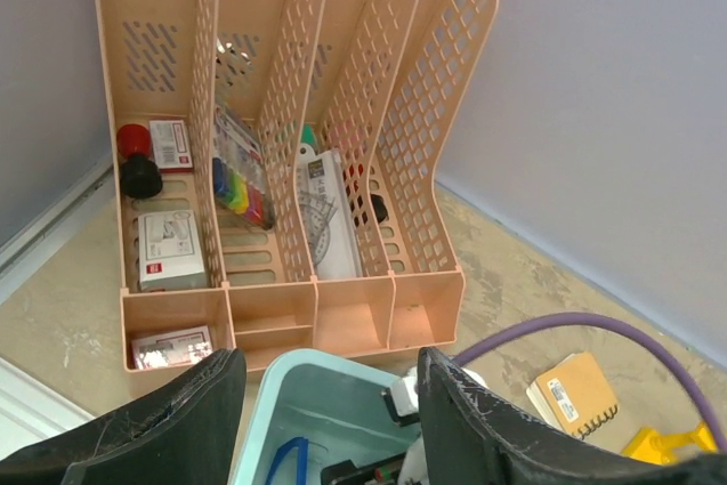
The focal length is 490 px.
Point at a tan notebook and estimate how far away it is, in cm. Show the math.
Location: (571, 396)
Edge pixels: (554, 367), (595, 428)
Size in pixels = √((595 - 554)² + (428 - 367)²) = 73 px
True size ≈ 8.3 cm
Depth = focal length × true size / size in pixels = 490 × 8.3 / 73 = 55.7 cm
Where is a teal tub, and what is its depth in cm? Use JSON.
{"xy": [318, 399], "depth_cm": 40.9}
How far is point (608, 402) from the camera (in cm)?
60.1
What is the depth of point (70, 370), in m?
0.429
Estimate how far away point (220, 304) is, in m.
0.431
